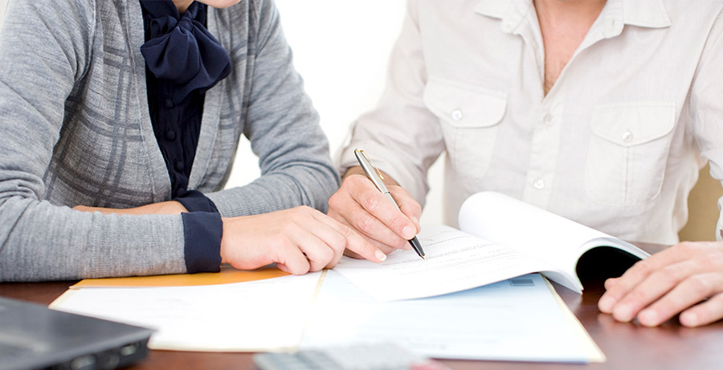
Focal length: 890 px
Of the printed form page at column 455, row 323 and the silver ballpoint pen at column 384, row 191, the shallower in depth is the printed form page.
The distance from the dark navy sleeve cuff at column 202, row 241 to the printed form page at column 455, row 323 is 226 mm.
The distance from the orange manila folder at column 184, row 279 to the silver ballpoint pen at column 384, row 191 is 211 mm.
